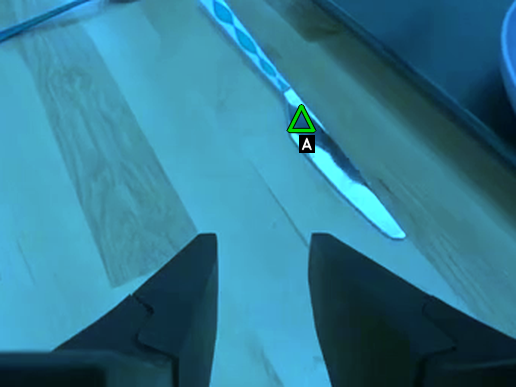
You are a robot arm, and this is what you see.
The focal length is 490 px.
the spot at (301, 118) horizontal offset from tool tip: right 36 mm
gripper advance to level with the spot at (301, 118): 176 mm
